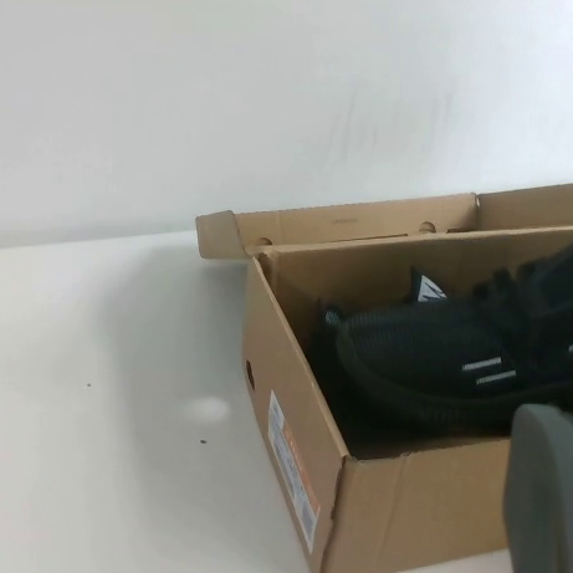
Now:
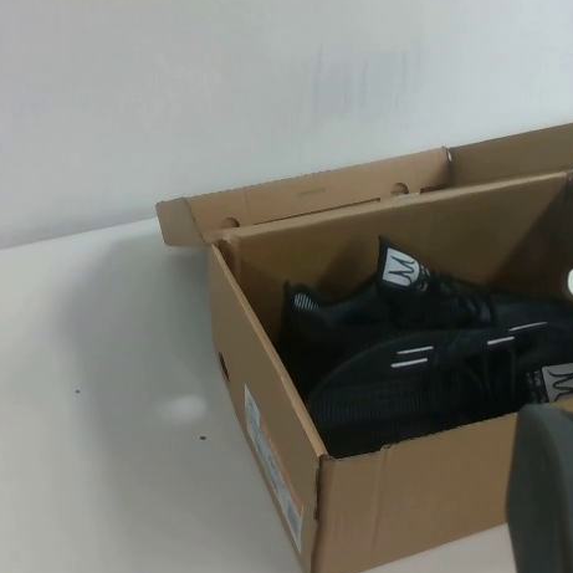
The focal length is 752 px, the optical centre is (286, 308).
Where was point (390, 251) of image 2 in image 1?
[424, 278]
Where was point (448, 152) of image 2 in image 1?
[476, 198]
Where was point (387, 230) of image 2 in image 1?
[418, 261]
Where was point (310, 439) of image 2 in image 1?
[335, 440]
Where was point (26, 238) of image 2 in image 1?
[69, 238]
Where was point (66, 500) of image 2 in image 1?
[91, 483]
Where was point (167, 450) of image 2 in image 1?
[189, 447]
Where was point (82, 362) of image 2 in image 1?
[114, 357]
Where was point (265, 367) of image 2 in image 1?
[296, 372]
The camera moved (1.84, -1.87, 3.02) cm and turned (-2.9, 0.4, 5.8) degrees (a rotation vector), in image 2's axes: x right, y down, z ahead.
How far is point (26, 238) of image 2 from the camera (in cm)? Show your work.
Match in image 1: (69, 238)
Lens distortion: small
Corrected for the turn = (69, 238) rotated by (2.9, -0.4, -5.8) degrees = (54, 222)
Shift in x = 54 - 26 = 28 px
Pixels from centre = 54 - 286 = -232 px
Depth = (focal length × move right - pixels from centre × move ahead) / shift = (752 × 1.84 - (-232) × 3.02) / 28 = (1383.68 - (-700.64)) / 28 = 2084.32 / 28 = 74.4 cm
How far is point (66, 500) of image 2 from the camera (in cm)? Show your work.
Match in image 1: (91, 483)
Lens distortion: small
Corrected for the turn = (91, 483) rotated by (2.9, -0.4, -5.8) degrees = (104, 462)
Shift in x = 104 - 66 = 38 px
Pixels from centre = 104 - 286 = -182 px
Depth = (focal length × move right - pixels from centre × move ahead) / shift = (752 × 1.84 - (-182) × 3.02) / 38 = (1383.68 - (-549.64)) / 38 = 1933.32 / 38 = 50.9 cm
